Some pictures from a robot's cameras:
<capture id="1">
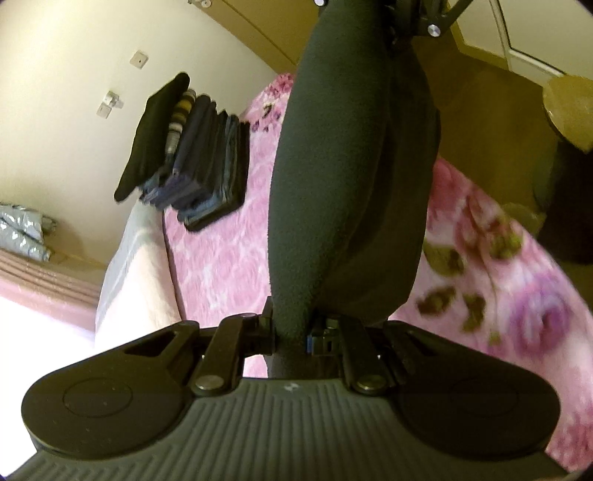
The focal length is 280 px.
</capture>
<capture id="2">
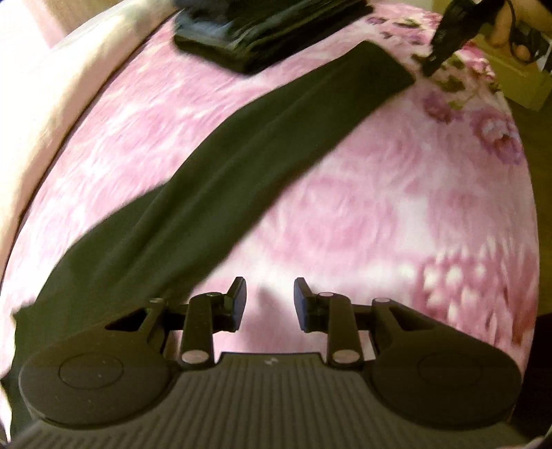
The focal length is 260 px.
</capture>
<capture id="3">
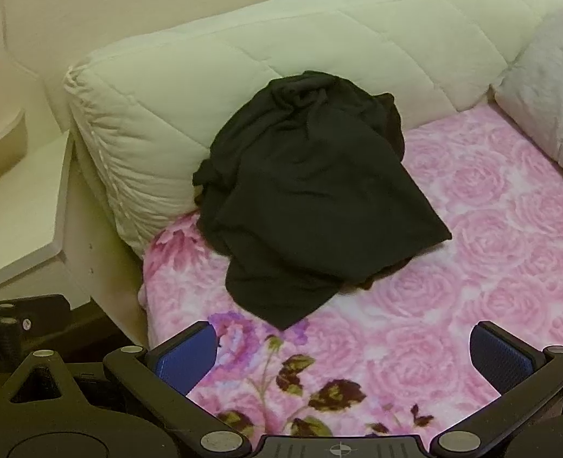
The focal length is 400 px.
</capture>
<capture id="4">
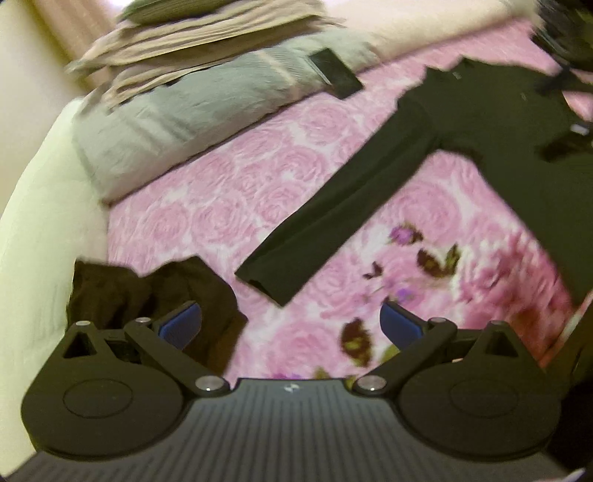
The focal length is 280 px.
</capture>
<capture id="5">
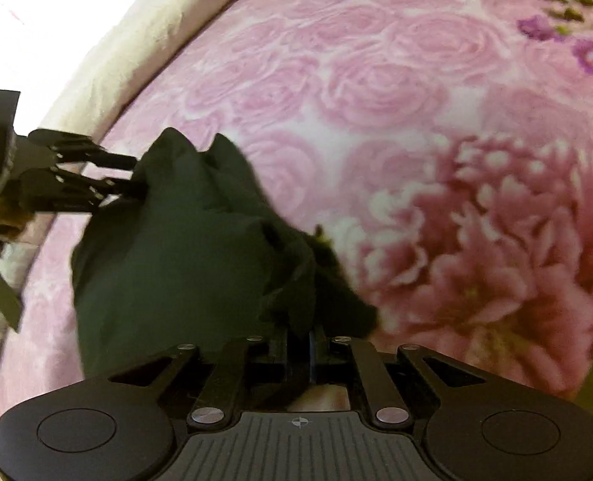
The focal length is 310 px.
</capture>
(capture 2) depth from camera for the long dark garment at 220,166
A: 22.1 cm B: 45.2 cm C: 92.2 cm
A
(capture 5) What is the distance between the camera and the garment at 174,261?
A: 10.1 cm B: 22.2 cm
B
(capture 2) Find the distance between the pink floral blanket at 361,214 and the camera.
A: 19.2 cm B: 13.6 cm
A
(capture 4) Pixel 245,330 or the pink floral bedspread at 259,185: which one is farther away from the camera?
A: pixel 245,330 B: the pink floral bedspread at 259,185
B
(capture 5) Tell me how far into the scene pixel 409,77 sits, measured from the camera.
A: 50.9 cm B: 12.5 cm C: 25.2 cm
C
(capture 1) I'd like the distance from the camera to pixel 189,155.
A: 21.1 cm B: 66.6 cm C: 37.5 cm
B
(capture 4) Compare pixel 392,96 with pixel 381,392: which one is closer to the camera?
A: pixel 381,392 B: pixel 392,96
A
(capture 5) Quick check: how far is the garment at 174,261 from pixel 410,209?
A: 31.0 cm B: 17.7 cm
B
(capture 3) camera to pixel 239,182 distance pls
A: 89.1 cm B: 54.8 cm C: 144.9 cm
B
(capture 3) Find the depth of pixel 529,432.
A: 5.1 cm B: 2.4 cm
A
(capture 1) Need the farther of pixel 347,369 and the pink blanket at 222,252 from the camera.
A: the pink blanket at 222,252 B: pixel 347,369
A
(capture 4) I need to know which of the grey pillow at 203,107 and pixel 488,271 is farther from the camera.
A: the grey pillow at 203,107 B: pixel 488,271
A
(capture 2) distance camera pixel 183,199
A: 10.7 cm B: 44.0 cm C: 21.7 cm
C
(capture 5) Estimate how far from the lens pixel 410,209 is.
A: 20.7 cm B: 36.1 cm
A
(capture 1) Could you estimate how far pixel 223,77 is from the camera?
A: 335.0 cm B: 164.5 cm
B
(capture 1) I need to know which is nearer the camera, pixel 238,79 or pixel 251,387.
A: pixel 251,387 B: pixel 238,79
A
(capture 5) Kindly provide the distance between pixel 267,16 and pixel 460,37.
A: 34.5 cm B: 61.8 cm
A
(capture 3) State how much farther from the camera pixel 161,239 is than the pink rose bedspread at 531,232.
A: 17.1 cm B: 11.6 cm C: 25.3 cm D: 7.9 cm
A
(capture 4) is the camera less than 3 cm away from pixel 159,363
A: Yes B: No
B
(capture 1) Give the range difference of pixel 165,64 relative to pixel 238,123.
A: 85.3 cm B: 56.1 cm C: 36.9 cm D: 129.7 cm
B
